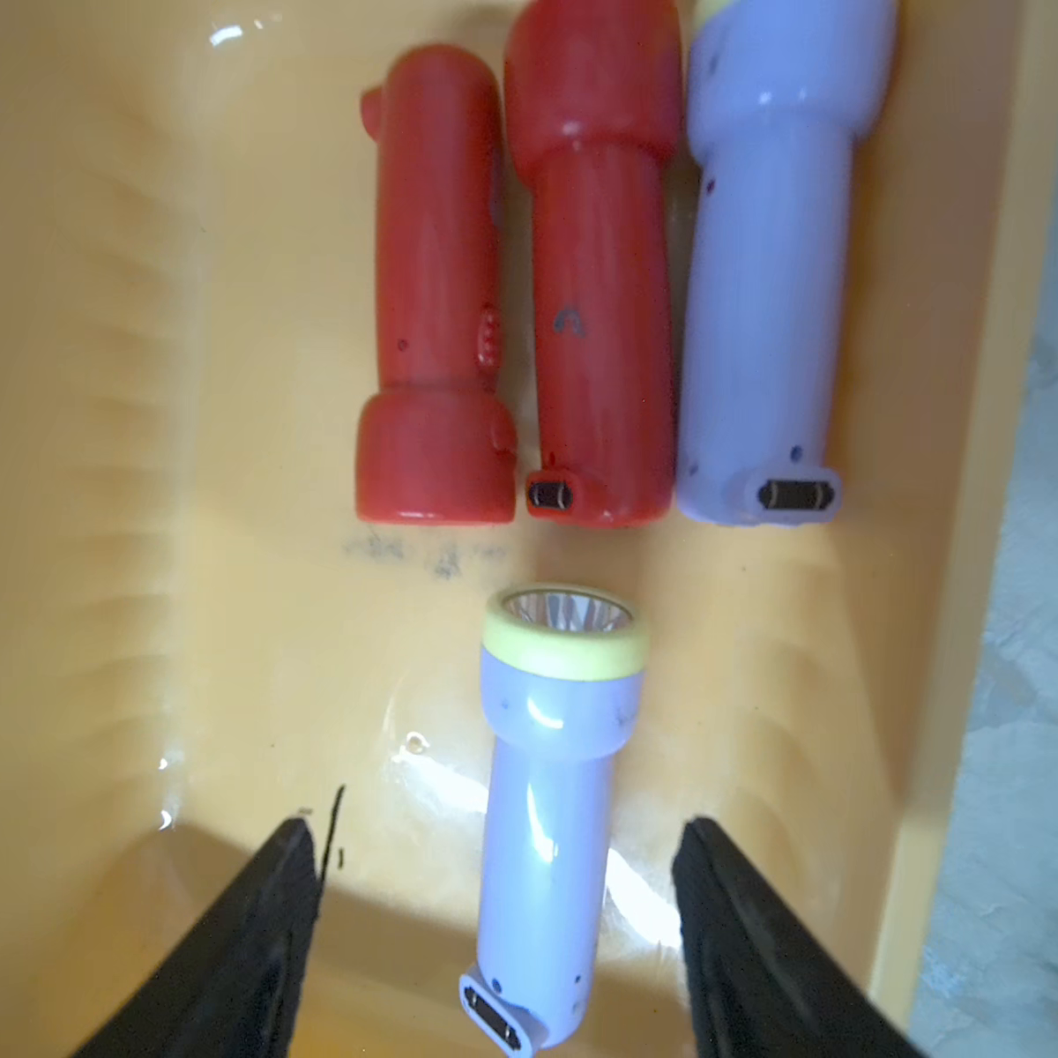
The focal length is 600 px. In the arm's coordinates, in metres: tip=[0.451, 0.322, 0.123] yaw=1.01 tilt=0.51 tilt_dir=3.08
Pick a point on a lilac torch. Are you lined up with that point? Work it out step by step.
Lilac torch: pixel (551, 805)
Spot straight below the gripper: (559, 735)
Gap right in the picture ~ -0.003 m
Gap up in the picture ~ -0.020 m
Picture right, in the arm's axes = (cos(yaw), sin(yaw)) = (cos(1.01), sin(1.01)) = (0.532, 0.847)
Picture up, in the arm's axes = (-sin(yaw), cos(yaw)) = (-0.847, 0.532)
Move = gap right * picture right + gap up * picture up = -0.003 * (0.532, 0.847) + (-0.020) * (-0.847, 0.532) = (0.015, -0.013) m
New position = tip + move = (0.451, 0.322) + (0.015, -0.013) = (0.466, 0.309) m
Distance to move = sqrt(0.015**2 + (-0.013)**2) = 0.01985 m
Lined up (within 0.02 m)? 0.01985 < 0.02, so yes
